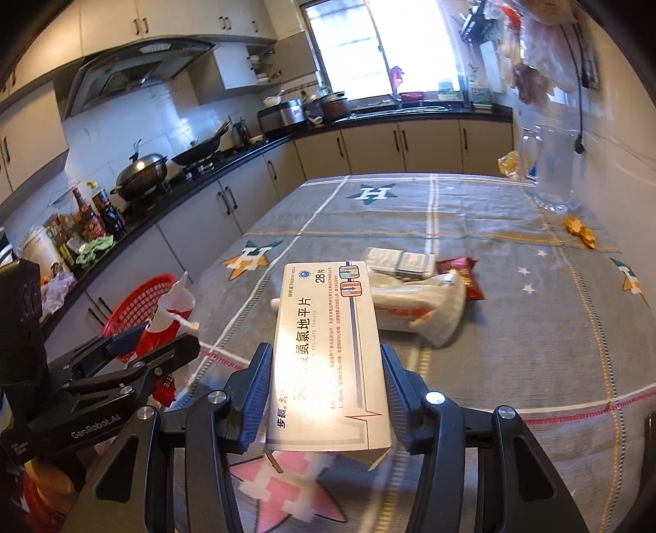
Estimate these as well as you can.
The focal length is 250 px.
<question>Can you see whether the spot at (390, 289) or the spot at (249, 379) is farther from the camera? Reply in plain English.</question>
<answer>The spot at (390, 289), it's more distant.</answer>
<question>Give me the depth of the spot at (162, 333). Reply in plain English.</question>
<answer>140 mm or so.</answer>
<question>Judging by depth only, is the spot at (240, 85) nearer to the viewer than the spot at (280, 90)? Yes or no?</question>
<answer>Yes</answer>
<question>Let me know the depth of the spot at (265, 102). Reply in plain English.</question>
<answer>1429 mm from the camera.</answer>
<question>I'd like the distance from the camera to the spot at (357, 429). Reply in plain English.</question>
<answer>The spot at (357, 429) sits about 86 mm away.</answer>
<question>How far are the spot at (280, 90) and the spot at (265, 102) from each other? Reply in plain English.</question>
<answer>Just about 511 mm.</answer>
